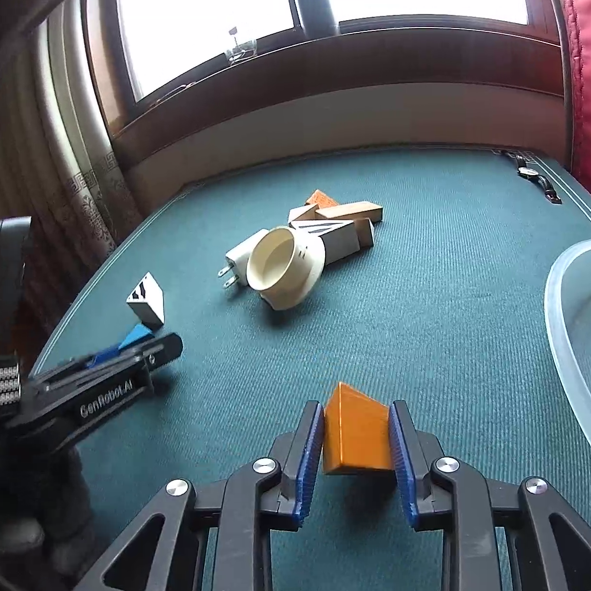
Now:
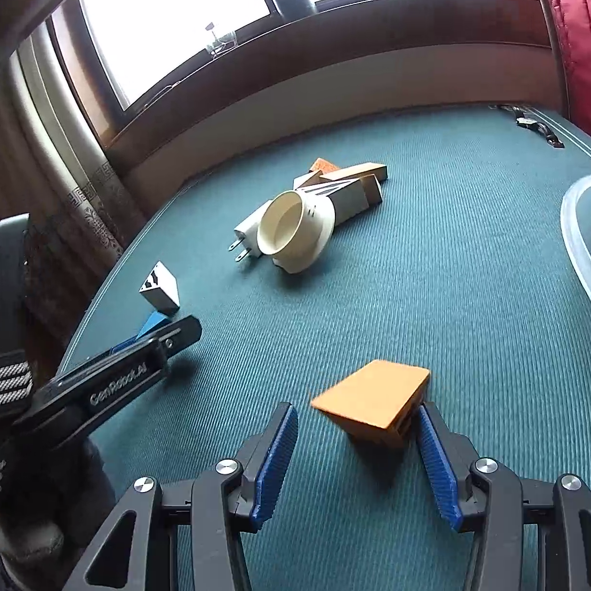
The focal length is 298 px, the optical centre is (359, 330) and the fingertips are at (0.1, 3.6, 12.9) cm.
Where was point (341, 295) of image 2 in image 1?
[322, 342]
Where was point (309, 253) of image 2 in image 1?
[296, 292]
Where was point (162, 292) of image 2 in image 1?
[148, 307]
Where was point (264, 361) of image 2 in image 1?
[241, 396]
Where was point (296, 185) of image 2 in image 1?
[292, 217]
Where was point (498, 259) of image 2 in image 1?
[478, 322]
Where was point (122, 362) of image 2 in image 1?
[113, 377]
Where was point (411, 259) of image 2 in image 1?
[394, 313]
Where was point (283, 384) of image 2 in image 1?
[258, 422]
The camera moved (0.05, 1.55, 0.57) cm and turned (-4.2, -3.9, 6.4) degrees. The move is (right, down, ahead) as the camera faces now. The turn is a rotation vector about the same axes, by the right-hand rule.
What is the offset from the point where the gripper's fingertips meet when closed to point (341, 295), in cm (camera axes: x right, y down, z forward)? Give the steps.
In image 1: (322, 342)
Lens distortion: small
Corrected for the turn = (322, 342) rotated by (4.2, 3.9, -6.4) degrees = (343, 323)
Parallax in y = 323 - 295 = 28 px
Pixels from centre = 323 - 330 = -7 px
Depth = (focal length * move down - pixels from centre * move ahead) / parallax = (298 * 1.55 - (-7) * 0.57) / 28 = (461.9 - (-3.99)) / 28 = 465.89 / 28 = 16.6 cm
Right of the camera = (x - centre x) * depth / focal length = (341 - 359) * 16.6 / 298 = -1.0 cm
Down from the camera = (y - centre y) * depth / focal length = (295 - 330) * 16.6 / 298 = -1.9 cm
Offset = (right, down, depth) - fingertips = (-1.0, -1.9, 16.6) - (0.1, 3.6, 12.9) = (-1.1, -5.5, 3.7) cm
Between the fingers? no
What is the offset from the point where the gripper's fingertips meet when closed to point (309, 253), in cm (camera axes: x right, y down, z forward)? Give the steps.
In image 1: (296, 292)
Lens distortion: too large to triangulate
Estimated depth ~ 18.2 cm
Right of the camera = (x - centre x) * depth / focal length = (309 - 359) * 18.2 / 298 = -3.1 cm
Down from the camera = (y - centre y) * depth / focal length = (253 - 330) * 18.2 / 298 = -4.7 cm
Offset = (right, down, depth) - fingertips = (-3.1, -4.7, 18.2) - (0.1, 3.6, 12.9) = (-3.2, -8.3, 5.3) cm
Between the fingers? no
